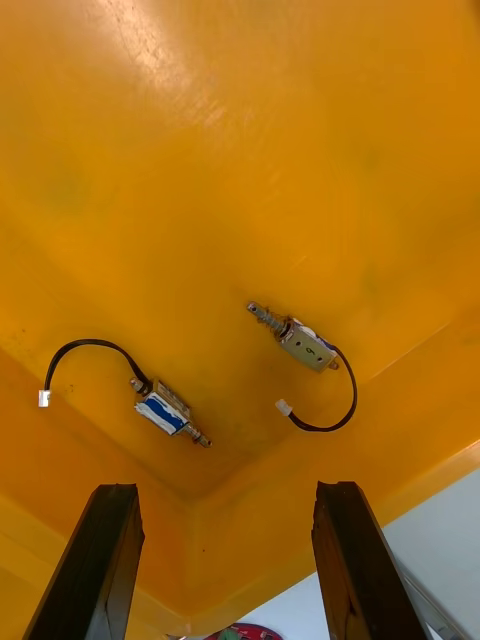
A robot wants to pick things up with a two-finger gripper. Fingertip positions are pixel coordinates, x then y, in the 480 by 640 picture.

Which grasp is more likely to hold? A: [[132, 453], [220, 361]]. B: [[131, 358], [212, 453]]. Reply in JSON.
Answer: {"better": "B", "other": "blocked"}

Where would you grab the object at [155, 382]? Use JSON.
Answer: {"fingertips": [[146, 430], [199, 390]]}

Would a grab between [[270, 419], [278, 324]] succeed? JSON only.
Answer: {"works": false, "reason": "finger_hits_object"}

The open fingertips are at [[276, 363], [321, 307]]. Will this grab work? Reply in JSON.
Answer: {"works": true}

